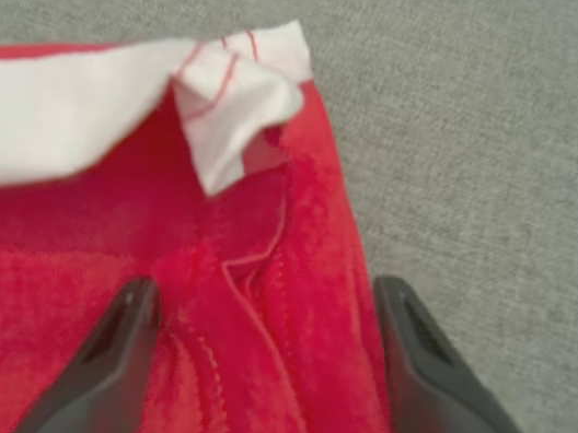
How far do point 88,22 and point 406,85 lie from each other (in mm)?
77

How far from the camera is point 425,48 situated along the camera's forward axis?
140 millimetres

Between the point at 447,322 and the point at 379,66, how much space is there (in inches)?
2.57

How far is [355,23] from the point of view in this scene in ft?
0.46

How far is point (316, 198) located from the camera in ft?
0.35

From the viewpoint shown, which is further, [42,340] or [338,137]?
[338,137]

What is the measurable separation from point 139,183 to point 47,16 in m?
0.05

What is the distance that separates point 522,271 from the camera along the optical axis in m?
0.11

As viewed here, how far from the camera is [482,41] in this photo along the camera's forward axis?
146 millimetres

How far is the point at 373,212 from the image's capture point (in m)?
0.11

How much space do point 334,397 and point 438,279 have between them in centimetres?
3.3

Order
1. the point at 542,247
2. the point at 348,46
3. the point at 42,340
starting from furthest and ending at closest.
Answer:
the point at 348,46 > the point at 542,247 > the point at 42,340

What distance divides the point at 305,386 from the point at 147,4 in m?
0.10

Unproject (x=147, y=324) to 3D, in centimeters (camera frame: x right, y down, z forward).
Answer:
(-2.4, 1.8, 8.8)

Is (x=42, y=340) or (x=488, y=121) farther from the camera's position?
(x=488, y=121)

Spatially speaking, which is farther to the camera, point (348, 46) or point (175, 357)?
point (348, 46)

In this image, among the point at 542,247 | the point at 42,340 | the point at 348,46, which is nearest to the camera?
the point at 42,340

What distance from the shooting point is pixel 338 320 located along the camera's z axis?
0.09m

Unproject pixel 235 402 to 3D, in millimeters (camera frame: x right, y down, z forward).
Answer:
(-9, 30, 85)

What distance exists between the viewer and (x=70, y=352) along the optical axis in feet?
0.29

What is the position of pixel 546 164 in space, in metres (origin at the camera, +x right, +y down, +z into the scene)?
(0.057, -0.011, 0.125)

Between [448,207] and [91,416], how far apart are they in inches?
3.14

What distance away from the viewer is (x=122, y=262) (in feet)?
0.32
